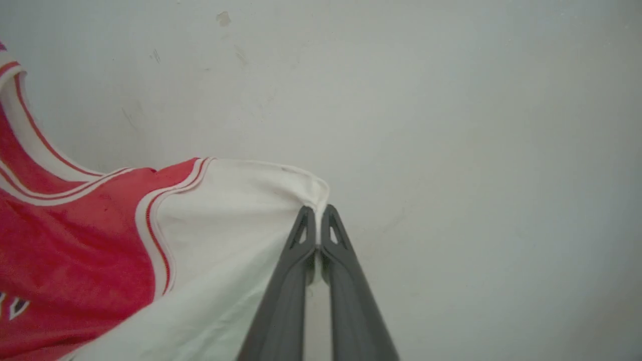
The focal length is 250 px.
> What is the distance between the camera and the spot at 256,153 in mm? A rough figure will do.
337 millimetres
> How far is the spot at 365,203 from where the picture was taken in mm? A rough figure will do.
349 millimetres
> What is the distance between the camera and the spot at 571,178 in mm? A rough figure will do.
302 millimetres
> How far off is the spot at 493,275 from whoever took this picture in mm? A rough figure will do.
351 millimetres
